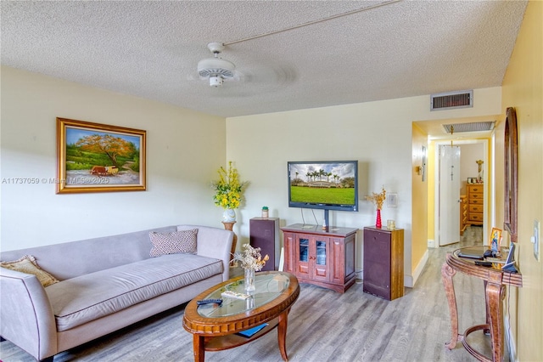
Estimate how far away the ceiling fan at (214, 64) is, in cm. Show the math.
Opposite edges: (216, 42), (216, 86)
Actual span: about 33.1 cm
Apparent span = 86 - 42 = 44 px
Focal length: about 320 px
Distance = focal length * actual span / apparent span = 320 * 33.1 / 44 = 240.7 cm
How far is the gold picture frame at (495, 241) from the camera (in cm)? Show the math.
Opposite edges: (497, 227), (495, 251)
Actual span: about 19.4 cm
Apparent span = sqrt((497 - 495)^2 + (251 - 227)^2) = 24 px
Distance = focal length * actual span / apparent span = 320 * 19.4 / 24 = 258.7 cm
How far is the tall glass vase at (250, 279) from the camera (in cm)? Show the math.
Opposite edges: (249, 268), (250, 294)
Actual span: about 20.8 cm
Apparent span = sqrt((250 - 249)^2 + (294 - 268)^2) = 26 px
Distance = focal length * actual span / apparent span = 320 * 20.8 / 26 = 256.0 cm
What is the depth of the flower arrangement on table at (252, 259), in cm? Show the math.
Opposite edges: (234, 252), (261, 270)
Actual span: about 26.1 cm
Apparent span = sqrt((261 - 234)^2 + (270 - 252)^2) = 32 px
Distance = focal length * actual span / apparent span = 320 * 26.1 / 32 = 261.0 cm
